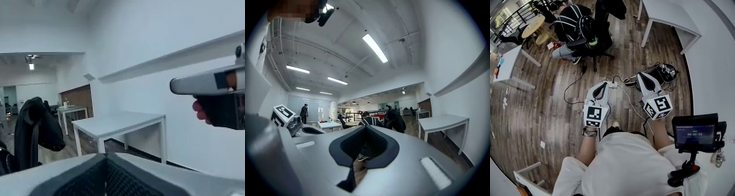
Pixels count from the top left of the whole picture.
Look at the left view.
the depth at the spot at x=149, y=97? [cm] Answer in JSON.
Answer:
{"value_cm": 205}
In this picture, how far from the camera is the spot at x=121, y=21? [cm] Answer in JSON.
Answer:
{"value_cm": 204}
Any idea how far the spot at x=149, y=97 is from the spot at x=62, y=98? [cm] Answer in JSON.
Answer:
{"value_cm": 429}
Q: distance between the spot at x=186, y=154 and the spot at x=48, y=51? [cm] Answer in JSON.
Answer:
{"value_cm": 297}
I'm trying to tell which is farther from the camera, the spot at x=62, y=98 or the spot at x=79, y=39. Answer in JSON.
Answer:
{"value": "spot at x=62, y=98"}
